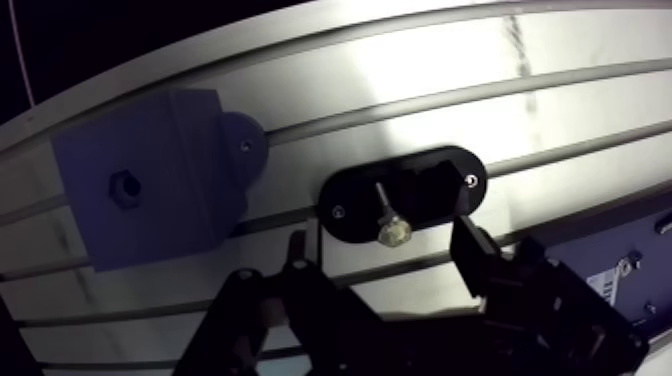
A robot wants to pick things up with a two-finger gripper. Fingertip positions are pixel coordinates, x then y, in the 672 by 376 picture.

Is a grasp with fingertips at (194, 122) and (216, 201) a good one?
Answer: No

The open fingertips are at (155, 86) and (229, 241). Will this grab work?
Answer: Yes

